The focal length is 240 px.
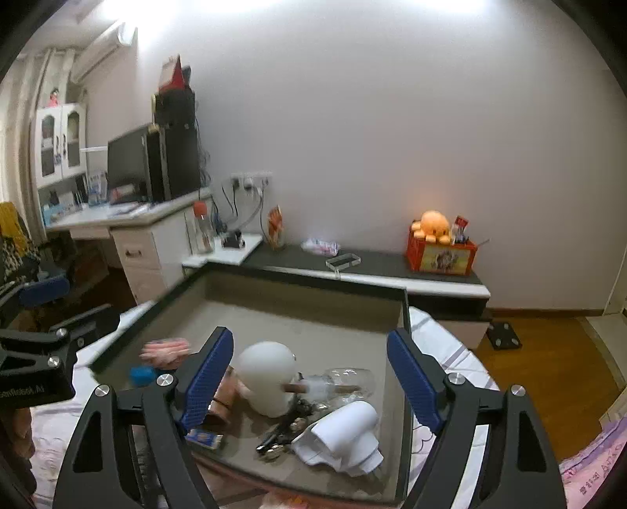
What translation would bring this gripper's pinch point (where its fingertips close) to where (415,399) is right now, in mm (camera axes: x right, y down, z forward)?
(39, 12, -56)

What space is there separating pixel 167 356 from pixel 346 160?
43.68 inches

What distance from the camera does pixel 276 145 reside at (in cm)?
108.5

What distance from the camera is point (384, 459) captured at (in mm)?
127

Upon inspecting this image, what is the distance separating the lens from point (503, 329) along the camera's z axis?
113.2 cm

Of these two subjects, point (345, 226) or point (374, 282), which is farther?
point (345, 226)

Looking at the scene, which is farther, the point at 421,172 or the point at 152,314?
the point at 421,172

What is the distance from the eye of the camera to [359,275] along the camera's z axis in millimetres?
1021

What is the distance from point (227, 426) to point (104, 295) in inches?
83.86

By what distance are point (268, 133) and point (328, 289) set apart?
3.488 feet

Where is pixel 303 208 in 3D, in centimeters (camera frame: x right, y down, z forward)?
(-2.9, -30.5, 122.0)

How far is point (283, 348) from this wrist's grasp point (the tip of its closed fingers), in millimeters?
60

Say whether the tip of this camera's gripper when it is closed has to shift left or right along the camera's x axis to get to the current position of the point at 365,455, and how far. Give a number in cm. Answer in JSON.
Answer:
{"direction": "right", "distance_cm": 3.7}

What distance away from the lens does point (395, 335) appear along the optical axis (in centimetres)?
10.0

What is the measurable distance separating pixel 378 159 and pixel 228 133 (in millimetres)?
781

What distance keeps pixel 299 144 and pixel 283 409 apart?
1.15m

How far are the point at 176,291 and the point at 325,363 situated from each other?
19.9cm

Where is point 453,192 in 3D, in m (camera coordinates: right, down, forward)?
(0.736, -0.386, 1.032)

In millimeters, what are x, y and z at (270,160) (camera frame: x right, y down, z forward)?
(-195, -545, 1128)

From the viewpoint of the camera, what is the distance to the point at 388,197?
1116 mm

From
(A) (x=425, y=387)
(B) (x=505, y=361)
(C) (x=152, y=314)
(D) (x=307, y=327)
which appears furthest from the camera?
(B) (x=505, y=361)

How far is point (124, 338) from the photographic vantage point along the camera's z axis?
7.42 inches

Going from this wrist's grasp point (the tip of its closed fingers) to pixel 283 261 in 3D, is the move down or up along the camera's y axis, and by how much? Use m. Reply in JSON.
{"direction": "up", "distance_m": 0.068}

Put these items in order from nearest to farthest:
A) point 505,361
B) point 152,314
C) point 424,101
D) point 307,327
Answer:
point 152,314 → point 307,327 → point 424,101 → point 505,361

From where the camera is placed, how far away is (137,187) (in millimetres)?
1217

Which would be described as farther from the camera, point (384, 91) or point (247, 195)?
point (247, 195)

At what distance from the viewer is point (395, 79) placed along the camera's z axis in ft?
2.71
